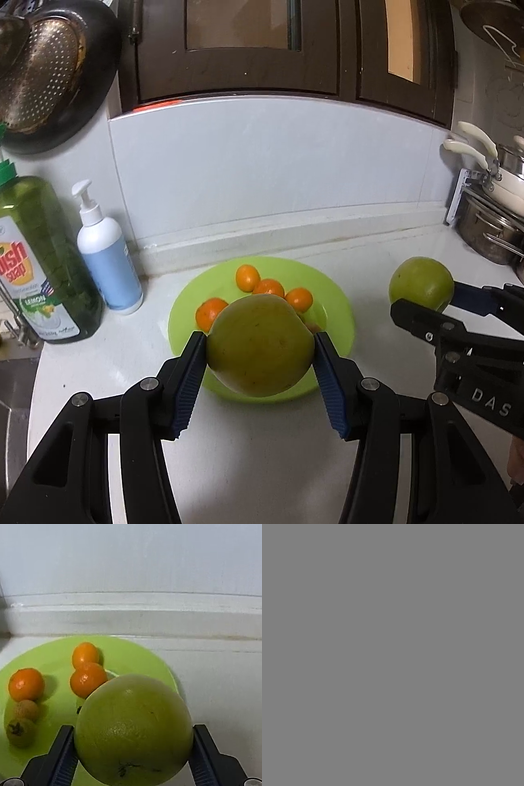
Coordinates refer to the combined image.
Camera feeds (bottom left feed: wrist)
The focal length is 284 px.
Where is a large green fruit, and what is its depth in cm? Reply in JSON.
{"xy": [134, 729], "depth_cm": 9.8}
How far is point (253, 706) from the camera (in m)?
0.291
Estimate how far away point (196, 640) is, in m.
0.393
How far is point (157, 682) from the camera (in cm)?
11.3
